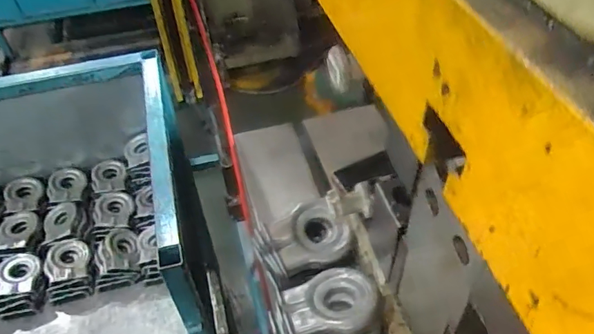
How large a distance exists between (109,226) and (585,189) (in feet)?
3.837

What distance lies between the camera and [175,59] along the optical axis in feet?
2.886

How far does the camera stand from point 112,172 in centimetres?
129.6

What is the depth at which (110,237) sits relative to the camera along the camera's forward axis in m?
1.149

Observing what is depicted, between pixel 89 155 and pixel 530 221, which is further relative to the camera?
pixel 89 155

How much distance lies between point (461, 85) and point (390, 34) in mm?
82

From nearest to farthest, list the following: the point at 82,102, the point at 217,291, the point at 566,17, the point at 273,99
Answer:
the point at 566,17
the point at 82,102
the point at 217,291
the point at 273,99

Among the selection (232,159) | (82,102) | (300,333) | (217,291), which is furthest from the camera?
(217,291)

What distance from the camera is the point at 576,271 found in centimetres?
16.6

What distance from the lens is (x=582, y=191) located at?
0.507ft

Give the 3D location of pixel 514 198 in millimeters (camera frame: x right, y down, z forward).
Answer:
(88, 13, 194)

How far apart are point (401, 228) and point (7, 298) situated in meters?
0.967

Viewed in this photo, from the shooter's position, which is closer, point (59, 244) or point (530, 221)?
point (530, 221)

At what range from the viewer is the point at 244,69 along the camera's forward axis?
2.762 m

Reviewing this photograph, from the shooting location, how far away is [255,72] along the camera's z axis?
275.6cm

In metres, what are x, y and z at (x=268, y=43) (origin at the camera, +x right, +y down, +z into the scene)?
(-0.162, -0.695, 2.697)

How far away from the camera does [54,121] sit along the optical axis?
50.57 inches

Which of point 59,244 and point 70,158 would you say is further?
point 70,158

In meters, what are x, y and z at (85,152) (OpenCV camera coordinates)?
(-0.585, -0.041, 1.326)

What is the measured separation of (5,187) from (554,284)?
1.362 metres

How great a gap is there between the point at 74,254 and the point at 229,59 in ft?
5.627

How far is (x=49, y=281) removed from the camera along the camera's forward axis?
107.1cm

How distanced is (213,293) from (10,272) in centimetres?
72.7
